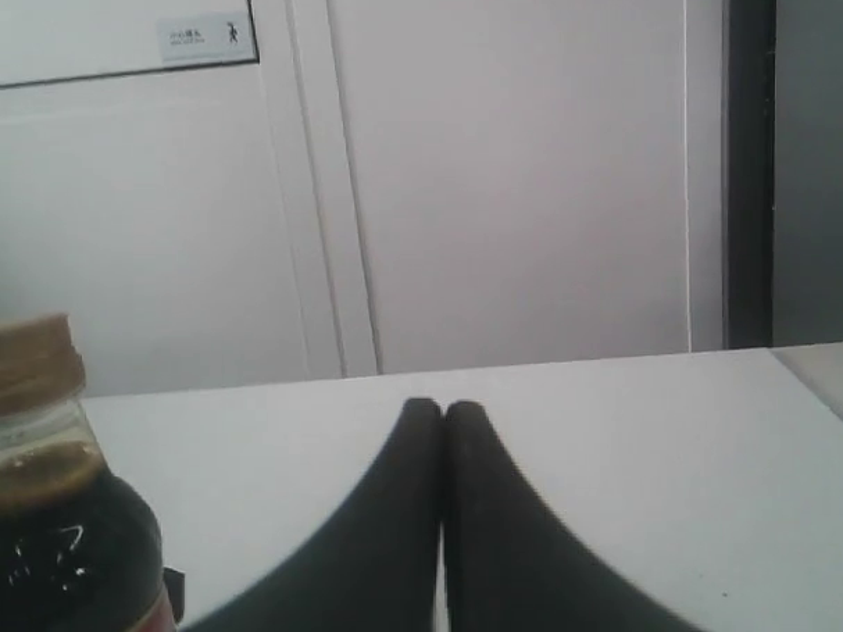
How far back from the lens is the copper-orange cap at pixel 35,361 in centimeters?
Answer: approximately 22.5 cm
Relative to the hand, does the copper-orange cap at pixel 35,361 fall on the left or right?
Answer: left
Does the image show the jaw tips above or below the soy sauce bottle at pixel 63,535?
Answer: above
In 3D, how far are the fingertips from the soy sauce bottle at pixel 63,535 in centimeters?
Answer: approximately 17.7 cm
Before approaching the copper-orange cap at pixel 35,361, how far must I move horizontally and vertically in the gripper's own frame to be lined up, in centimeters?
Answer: left: 13.1 cm, then down: 3.5 cm
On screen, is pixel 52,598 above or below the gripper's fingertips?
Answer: below
